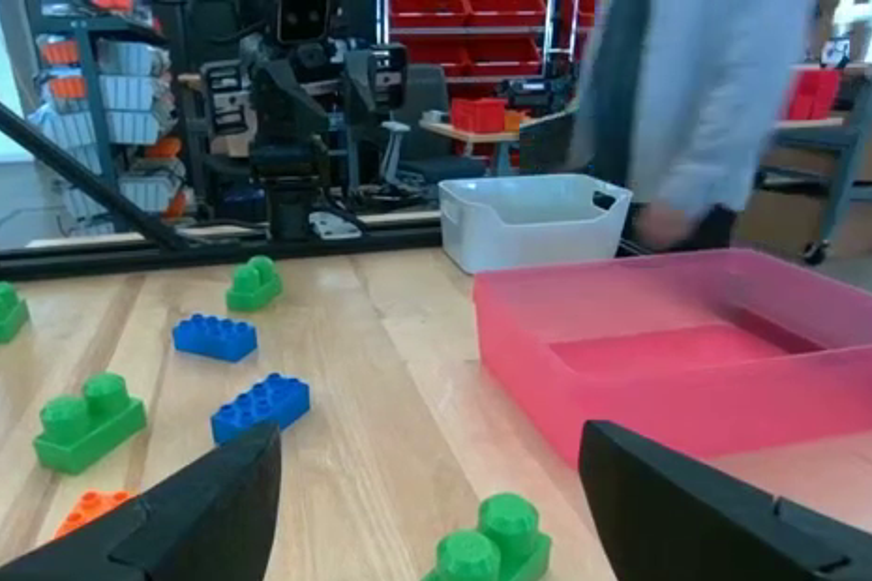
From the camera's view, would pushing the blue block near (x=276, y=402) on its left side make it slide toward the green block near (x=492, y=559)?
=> Yes.
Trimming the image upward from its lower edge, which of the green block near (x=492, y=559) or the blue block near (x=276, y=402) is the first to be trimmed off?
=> The green block.
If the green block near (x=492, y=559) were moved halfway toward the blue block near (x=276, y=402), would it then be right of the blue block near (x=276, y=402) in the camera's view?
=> Yes.
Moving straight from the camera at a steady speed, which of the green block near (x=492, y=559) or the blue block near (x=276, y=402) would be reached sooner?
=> The green block.
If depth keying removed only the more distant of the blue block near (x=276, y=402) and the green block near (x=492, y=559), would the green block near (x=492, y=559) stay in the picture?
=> Yes.
